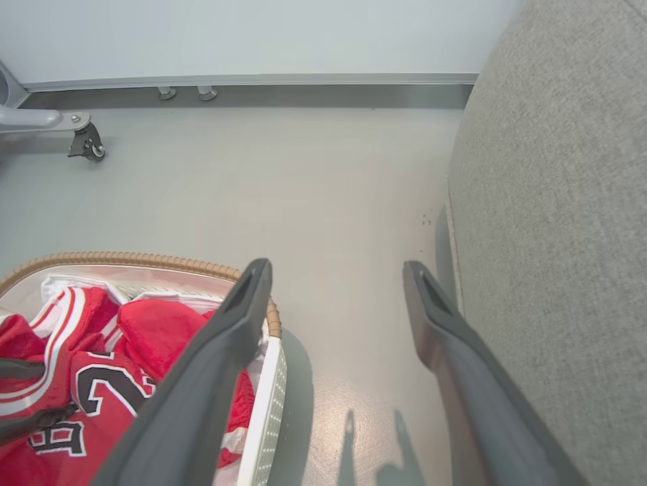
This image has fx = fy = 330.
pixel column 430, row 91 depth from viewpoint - 700 mm
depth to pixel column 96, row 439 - 237 mm
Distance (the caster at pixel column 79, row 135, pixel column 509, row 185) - 742 mm
